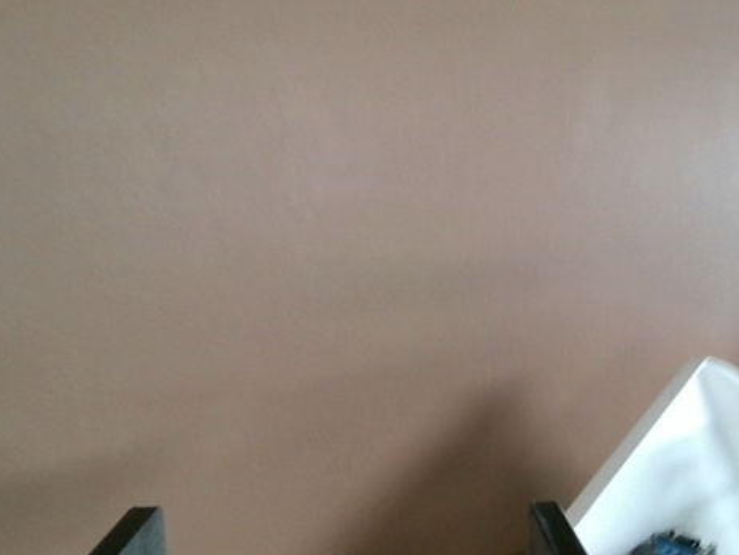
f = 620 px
- range to the spot at pixel (205,50) (centimeters): 36.7
- est. distance the spot at pixel (178,439) to the spot at pixel (88,339) (centimeters): 7.9
- depth reading for the spot at pixel (16,423) (centimeters): 32.6
- distance from camera to the spot at pixel (178,439) (centimeters): 36.8
- real distance the spot at pixel (205,50) to the spot at pixel (544,285) (centimeters): 31.6
- the spot at pixel (154,460) ↔ the spot at pixel (242,323) distance (centimeters): 9.4
